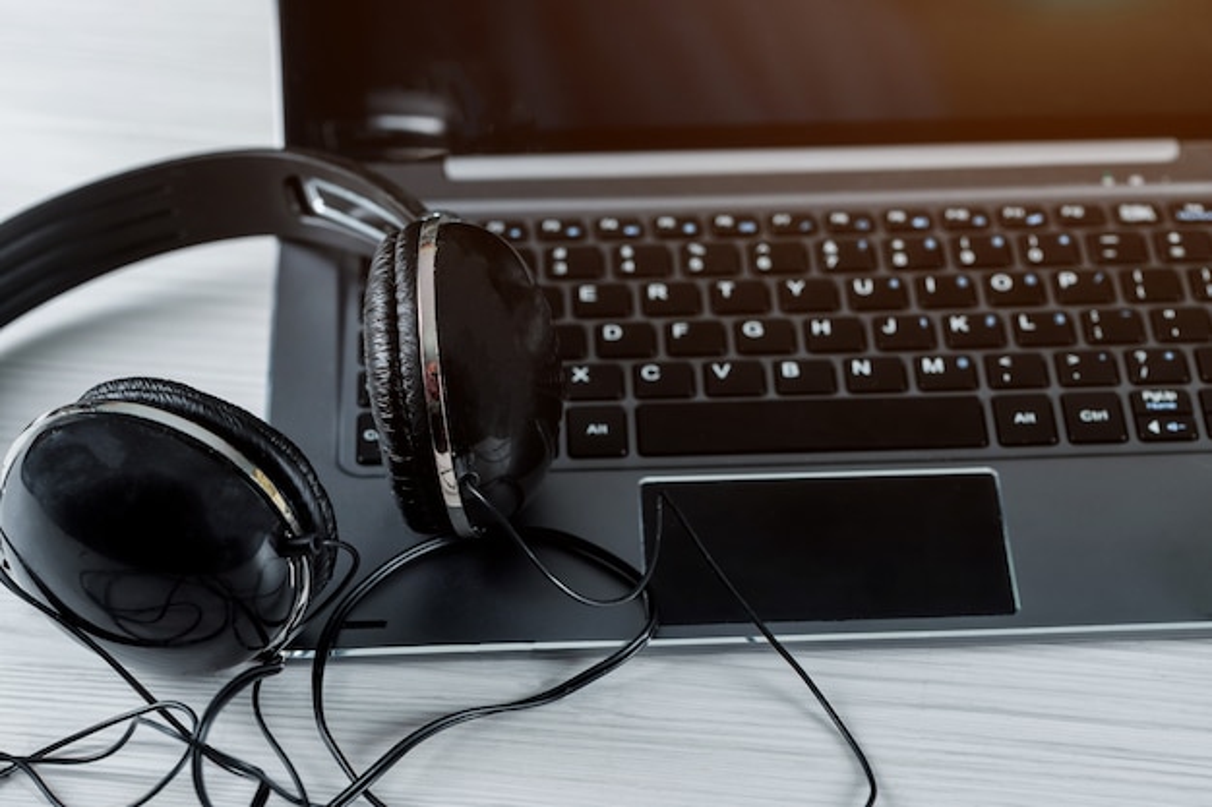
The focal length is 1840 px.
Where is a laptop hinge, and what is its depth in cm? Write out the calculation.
Position in the image: (806, 161)
Edges: (446, 173), (1178, 149)
Apparent size = sqrt((1178 - 446)^2 + (173 - 149)^2) = 732 px
Real size: about 22.3 cm
Depth = focal length * real size / apparent size = 1840 * 22.3 / 732 = 56.1 cm
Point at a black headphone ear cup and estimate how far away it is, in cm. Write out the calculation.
Position in the image: (461, 376)
Edges: (442, 217), (477, 531)
Apparent size = sqrt((477 - 442)^2 + (531 - 217)^2) = 316 px
Real size: about 7.5 cm
Depth = focal length * real size / apparent size = 1840 * 7.5 / 316 = 43.7 cm
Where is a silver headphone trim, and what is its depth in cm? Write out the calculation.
Position in the image: (436, 372)
Edges: (421, 221), (455, 531)
Apparent size = sqrt((455 - 421)^2 + (531 - 221)^2) = 312 px
Real size: about 7.3 cm
Depth = focal length * real size / apparent size = 1840 * 7.3 / 312 = 43.1 cm
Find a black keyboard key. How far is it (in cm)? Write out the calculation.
Position in the image: (810, 424)
Edges: (639, 428), (984, 420)
Apparent size = sqrt((984 - 639)^2 + (428 - 420)^2) = 345 px
Real size: about 9.4 cm
Depth = focal length * real size / apparent size = 1840 * 9.4 / 345 = 50.1 cm
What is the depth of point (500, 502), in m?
0.458
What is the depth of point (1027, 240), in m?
0.542
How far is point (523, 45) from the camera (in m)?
0.543
